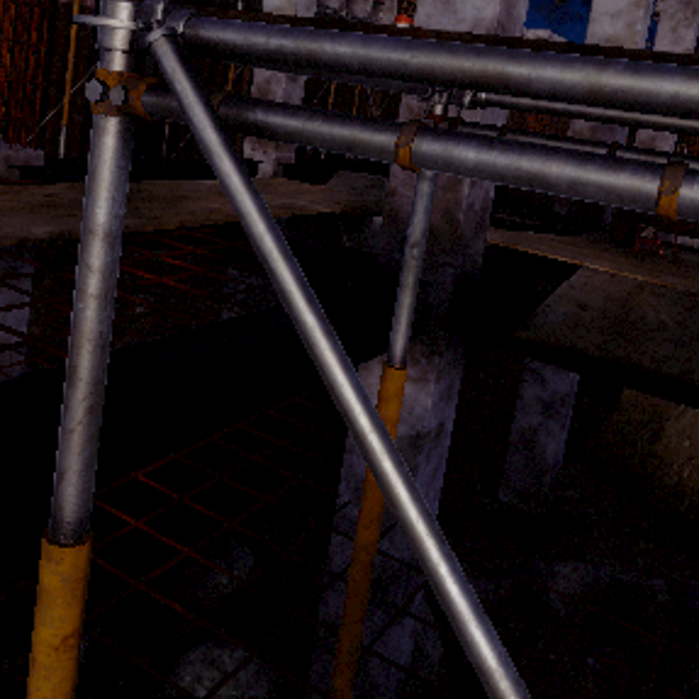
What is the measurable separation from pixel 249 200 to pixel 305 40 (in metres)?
0.26

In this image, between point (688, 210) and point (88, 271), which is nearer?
point (688, 210)

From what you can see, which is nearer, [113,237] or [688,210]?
[688,210]

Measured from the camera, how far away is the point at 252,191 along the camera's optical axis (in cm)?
118

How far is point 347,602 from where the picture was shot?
318 centimetres

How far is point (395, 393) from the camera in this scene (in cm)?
289

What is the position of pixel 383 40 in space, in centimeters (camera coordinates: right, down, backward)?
(5, -45, -106)

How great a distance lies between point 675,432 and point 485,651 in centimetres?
1349

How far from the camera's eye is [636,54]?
992mm

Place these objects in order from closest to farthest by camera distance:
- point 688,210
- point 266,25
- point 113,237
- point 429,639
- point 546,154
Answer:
point 688,210 → point 546,154 → point 266,25 → point 113,237 → point 429,639

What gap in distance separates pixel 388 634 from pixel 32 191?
177 inches

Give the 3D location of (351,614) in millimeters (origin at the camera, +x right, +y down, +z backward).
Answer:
(-2, 953, -3170)

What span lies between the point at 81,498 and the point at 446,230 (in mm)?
4195

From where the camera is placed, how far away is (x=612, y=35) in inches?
359

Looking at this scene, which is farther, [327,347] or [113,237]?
[113,237]

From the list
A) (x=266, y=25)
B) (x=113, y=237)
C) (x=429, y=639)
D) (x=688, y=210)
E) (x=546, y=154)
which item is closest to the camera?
(x=688, y=210)

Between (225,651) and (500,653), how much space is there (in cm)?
675

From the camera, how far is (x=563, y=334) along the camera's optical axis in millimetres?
4679

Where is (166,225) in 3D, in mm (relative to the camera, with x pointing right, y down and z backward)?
(-1403, -969, -5820)

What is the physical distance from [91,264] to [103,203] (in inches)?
4.6

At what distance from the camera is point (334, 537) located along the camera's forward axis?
6.44m

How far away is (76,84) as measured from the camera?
13.5 metres

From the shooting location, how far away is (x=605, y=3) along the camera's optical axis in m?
9.07
